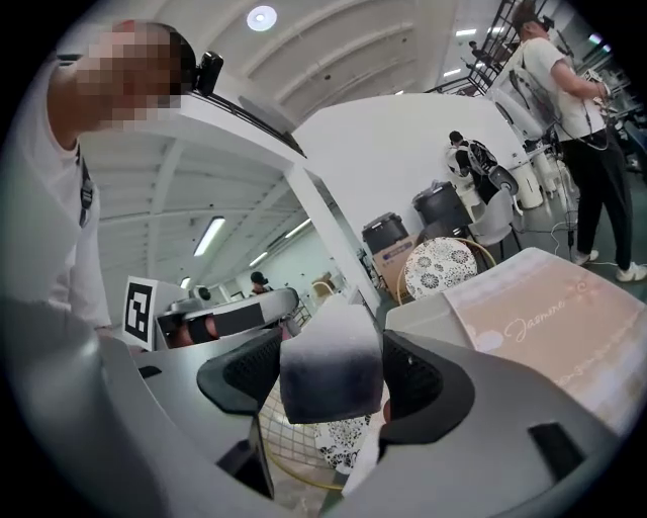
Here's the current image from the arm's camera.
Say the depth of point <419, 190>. Roughly 214 cm.
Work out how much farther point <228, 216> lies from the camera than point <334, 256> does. Roughly 48 cm.
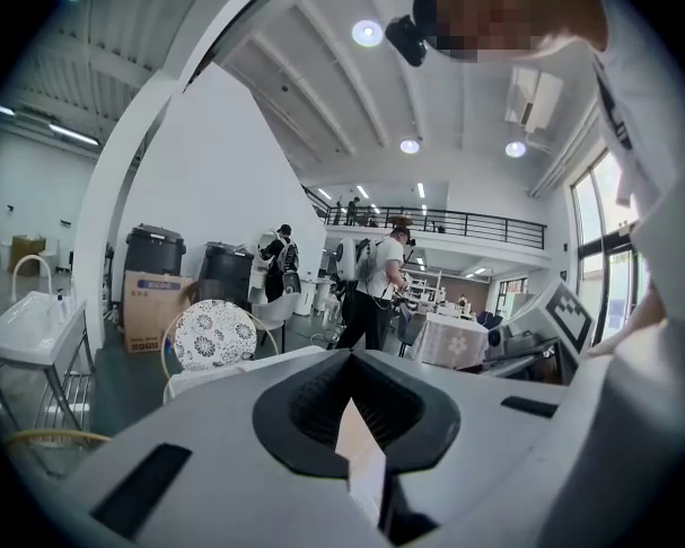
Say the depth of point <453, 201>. Roughly 480 cm.
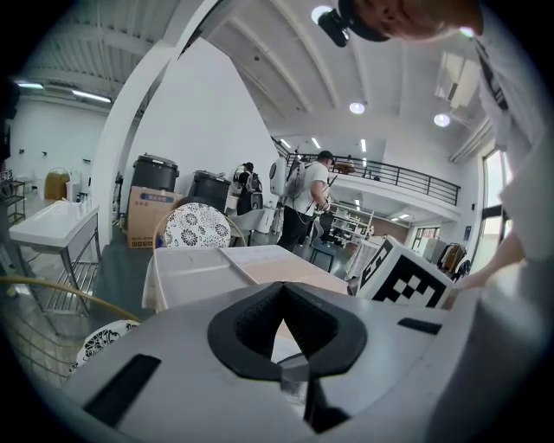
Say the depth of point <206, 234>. Roughly 73 cm.
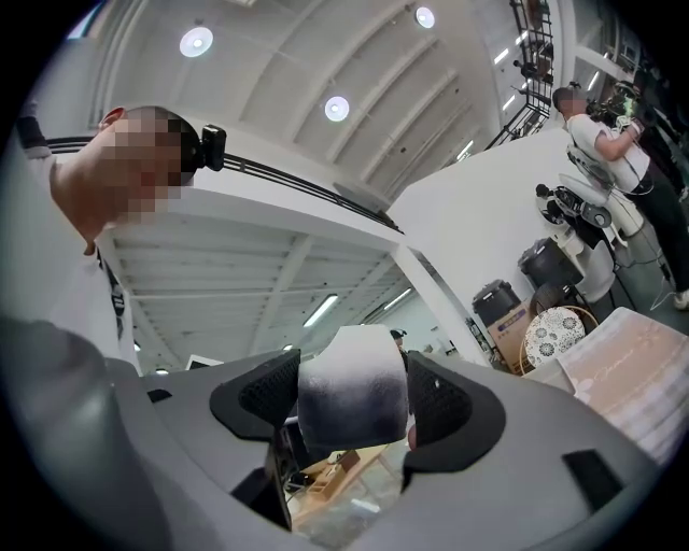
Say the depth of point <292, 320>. Roughly 322 cm.
